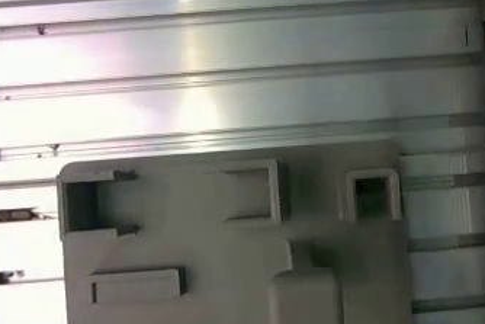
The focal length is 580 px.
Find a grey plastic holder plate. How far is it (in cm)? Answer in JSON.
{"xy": [217, 266], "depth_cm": 36.2}
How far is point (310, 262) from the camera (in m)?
0.336
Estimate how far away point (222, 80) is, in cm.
37.5
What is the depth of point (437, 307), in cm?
37.4
